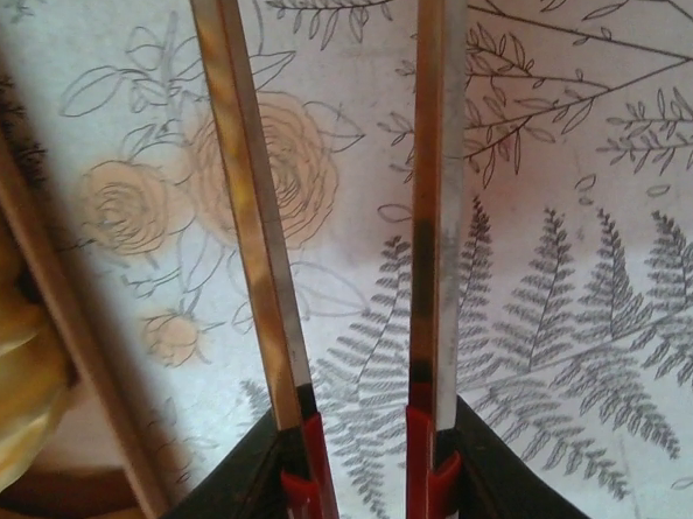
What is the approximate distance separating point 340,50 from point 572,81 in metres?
0.053

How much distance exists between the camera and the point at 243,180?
0.067 meters

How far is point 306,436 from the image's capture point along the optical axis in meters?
0.073

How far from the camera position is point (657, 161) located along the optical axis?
0.103 meters

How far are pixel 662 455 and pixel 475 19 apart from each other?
0.128m

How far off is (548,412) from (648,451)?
0.031 metres

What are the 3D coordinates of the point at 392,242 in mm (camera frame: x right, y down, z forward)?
(12, -5, 118)

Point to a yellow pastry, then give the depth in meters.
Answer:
[12,366], 0.115 meters

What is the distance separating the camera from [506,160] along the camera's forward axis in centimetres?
10.8

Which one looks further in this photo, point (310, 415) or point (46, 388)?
point (46, 388)

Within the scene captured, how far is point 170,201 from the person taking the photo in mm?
122

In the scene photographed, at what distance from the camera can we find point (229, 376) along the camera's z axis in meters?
0.137

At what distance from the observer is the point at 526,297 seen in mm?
117

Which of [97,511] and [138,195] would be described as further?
[97,511]

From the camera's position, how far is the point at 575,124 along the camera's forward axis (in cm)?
10.3

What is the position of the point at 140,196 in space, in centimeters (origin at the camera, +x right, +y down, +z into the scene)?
(-5.5, -1.7, 12.3)

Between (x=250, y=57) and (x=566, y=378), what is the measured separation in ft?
0.384
